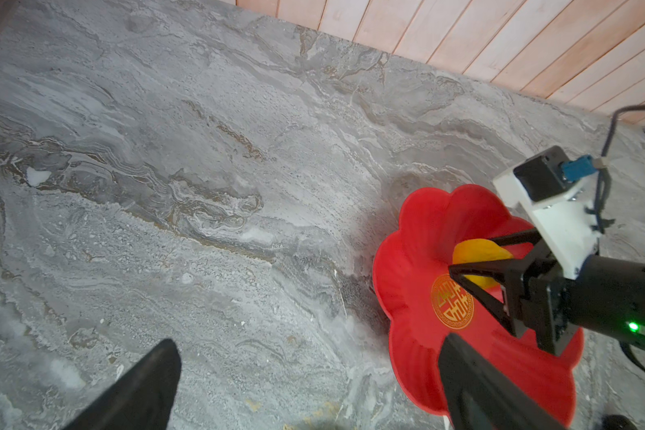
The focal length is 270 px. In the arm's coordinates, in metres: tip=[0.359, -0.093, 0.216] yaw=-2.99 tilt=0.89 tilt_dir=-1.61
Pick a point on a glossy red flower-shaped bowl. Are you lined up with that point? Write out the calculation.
Glossy red flower-shaped bowl: at (429, 307)
Where the gripper would land if it went straight down: (259, 333)
Error right in the picture ≈ 0.198 m
Error up in the picture ≈ 0.023 m
Picture right, in the arm's axes = (cos(yaw), sin(yaw)) = (cos(-2.99), sin(-2.99)) = (-0.989, -0.151)
Picture up, in the arm's axes = (-sin(yaw), cos(yaw)) = (0.151, -0.989)
Move = error right × picture right + error up × picture up = 0.198 × (-0.989, -0.151) + 0.023 × (0.151, -0.989) = (-0.192, -0.053) m
Goal = tip + move = (0.359, -0.093) + (-0.192, -0.053) = (0.167, -0.146) m
Length of the move = √((-0.192)² + (-0.053)²) = 0.199 m
Lined up (within 0.02 m)? 0.199 ≥ 0.02, so no
